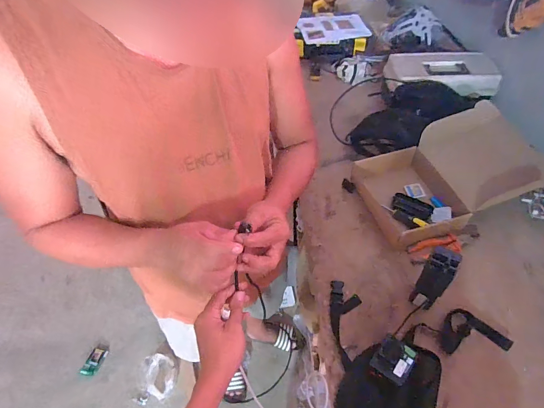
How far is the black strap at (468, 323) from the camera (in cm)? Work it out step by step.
Edges: (439, 344), (512, 340)
Real span ~ 15.3 cm
Apparent span = sqrt((512 - 439)**2 + (344 - 340)**2) = 73 px
Focal length ~ 330 px
Distance from the camera = focal length * real span / apparent span = 330 * 15.3 / 73 = 69.2 cm
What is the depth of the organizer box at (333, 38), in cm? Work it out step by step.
Edges: (294, 34), (371, 36)
Real span ~ 33.3 cm
Apparent span = sqrt((371 - 294)**2 + (36 - 34)**2) = 77 px
Distance from the camera = focal length * real span / apparent span = 330 * 33.3 / 77 = 142.7 cm
